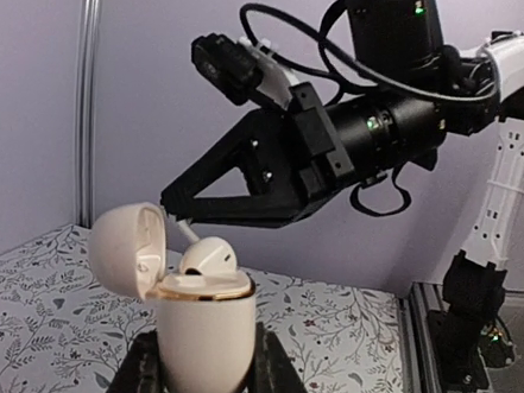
width of the lid at (127, 239) in scene ... 0.017 meters
the lid at (127, 239) distance to camera ... 0.081 meters
the earbud at (212, 257) real width ... 0.012 meters
d(the earbud at (212, 257), the lid at (127, 239)) ... 0.019 meters
